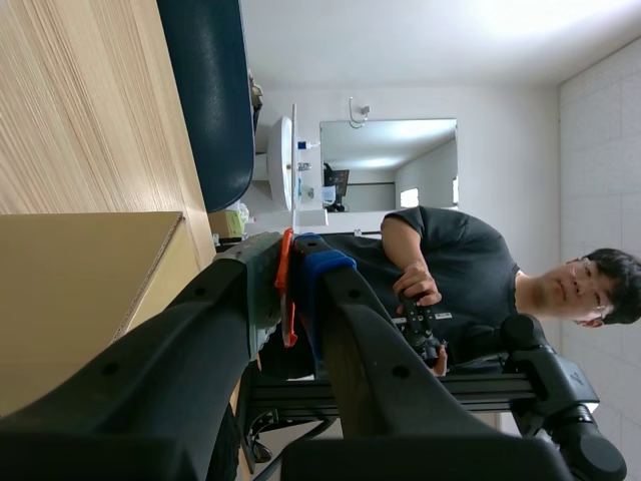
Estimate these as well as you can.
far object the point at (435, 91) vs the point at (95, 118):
The point at (435, 91).
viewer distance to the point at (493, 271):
42.4 inches.
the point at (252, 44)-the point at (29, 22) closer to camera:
The point at (29, 22).
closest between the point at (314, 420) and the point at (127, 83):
The point at (127, 83).
